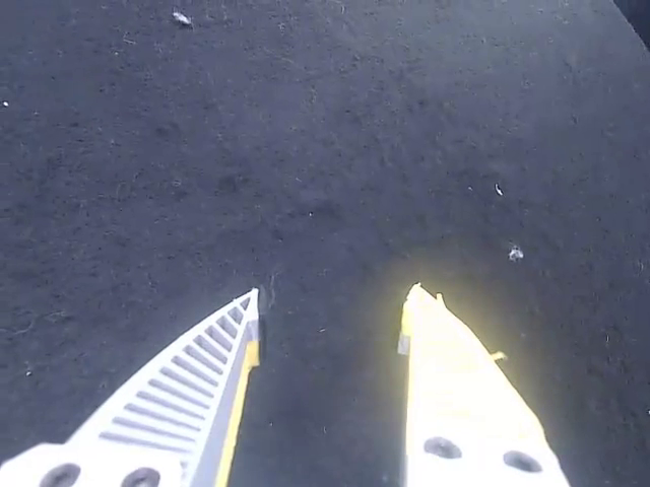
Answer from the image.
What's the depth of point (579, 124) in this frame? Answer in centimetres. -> about 30.9 centimetres
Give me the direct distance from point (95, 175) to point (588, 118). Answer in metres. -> about 0.308 metres
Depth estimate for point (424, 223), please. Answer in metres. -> about 0.238 metres
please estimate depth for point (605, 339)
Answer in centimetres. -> about 24.8 centimetres
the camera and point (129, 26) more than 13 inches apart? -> no
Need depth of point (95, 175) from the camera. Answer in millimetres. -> about 193 millimetres
